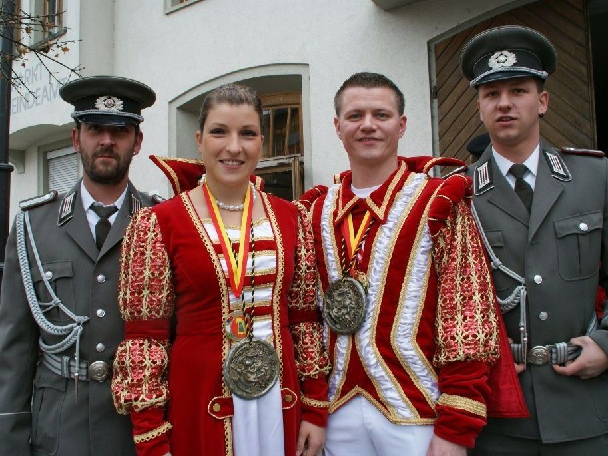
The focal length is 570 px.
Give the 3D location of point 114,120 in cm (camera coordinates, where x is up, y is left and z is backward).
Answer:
(48, 85, -254)

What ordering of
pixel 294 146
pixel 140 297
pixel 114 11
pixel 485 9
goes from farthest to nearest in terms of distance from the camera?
pixel 114 11 → pixel 294 146 → pixel 485 9 → pixel 140 297

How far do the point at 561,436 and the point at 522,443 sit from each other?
0.15m

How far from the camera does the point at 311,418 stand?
2150mm

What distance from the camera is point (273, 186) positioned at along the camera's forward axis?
7012mm

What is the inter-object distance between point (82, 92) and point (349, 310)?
1.54 meters

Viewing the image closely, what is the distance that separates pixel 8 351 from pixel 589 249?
7.78 feet

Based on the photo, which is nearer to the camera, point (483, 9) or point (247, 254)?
point (247, 254)

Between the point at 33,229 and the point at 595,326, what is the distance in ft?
7.69

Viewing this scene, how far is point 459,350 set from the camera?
6.51 feet

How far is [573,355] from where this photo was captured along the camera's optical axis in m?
2.17

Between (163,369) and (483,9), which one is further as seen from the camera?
(483,9)

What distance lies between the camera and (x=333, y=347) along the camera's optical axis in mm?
2273

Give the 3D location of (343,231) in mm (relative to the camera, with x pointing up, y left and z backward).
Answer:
(-16, -163, -2324)

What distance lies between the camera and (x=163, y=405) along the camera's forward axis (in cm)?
200

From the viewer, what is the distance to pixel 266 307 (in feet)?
6.94

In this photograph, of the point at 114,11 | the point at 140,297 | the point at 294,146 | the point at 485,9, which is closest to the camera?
the point at 140,297

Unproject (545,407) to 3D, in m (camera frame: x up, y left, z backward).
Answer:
(-0.68, -0.91, -2.15)

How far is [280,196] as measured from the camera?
694 cm

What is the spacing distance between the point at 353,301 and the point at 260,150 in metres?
0.70

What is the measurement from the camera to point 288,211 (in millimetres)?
2338

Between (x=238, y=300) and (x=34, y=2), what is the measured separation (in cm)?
882

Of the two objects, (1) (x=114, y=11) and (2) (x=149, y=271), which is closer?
(2) (x=149, y=271)
